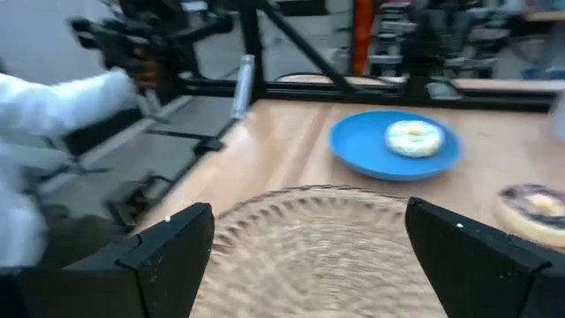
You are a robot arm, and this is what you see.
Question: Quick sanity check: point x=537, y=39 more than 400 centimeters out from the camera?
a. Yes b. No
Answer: b. No

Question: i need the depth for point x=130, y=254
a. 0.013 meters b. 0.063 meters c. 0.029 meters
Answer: b. 0.063 meters

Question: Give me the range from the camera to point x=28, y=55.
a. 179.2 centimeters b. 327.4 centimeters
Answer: a. 179.2 centimeters

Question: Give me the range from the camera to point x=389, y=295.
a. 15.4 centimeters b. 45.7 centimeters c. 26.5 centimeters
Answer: c. 26.5 centimeters

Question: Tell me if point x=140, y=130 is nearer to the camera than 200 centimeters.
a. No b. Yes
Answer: a. No

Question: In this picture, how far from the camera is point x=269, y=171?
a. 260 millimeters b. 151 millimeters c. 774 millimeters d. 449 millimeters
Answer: d. 449 millimeters

